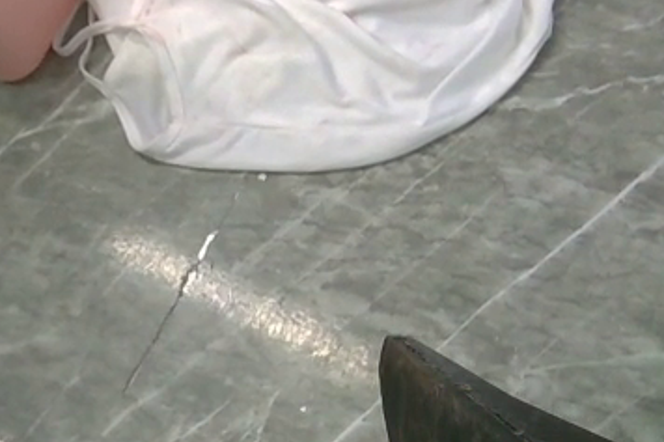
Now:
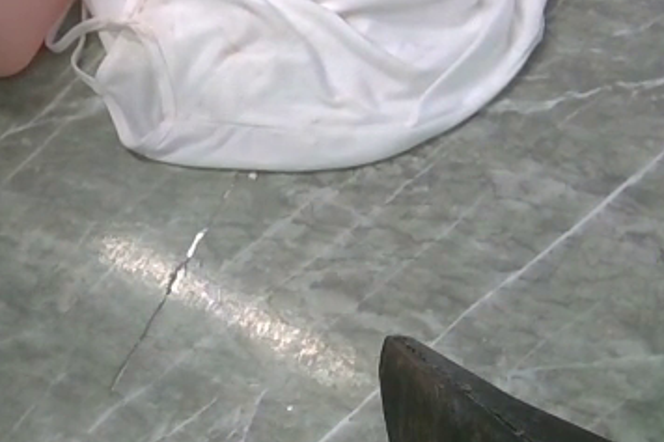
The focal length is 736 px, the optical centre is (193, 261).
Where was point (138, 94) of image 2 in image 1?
[147, 96]
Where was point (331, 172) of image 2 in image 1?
[340, 172]
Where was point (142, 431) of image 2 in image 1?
[157, 433]
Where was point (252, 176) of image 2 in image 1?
[262, 177]
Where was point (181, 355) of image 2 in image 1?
[194, 357]
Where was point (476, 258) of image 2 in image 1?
[487, 257]
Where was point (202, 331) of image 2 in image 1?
[214, 333]
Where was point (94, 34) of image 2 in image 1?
[101, 37]
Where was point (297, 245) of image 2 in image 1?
[308, 246]
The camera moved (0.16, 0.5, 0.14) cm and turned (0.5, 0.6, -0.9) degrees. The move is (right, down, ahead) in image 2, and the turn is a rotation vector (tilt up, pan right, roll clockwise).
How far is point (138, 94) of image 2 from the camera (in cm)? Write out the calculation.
Match in image 1: (147, 96)
Lens distortion: small
Without the rotation = (147, 96) rotated by (-0.5, -0.6, 0.9) degrees = (142, 102)
Shift in y = 102 - 94 = 8 px, too small to triangulate
Depth ≈ 45.8 cm
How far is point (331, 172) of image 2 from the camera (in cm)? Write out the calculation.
Match in image 1: (340, 172)
Lens distortion: small
Without the rotation = (340, 172) rotated by (-0.5, -0.6, 0.9) degrees = (333, 181)
Shift in y = 181 - 172 = 9 px, too small to triangulate
Depth ≈ 41.5 cm
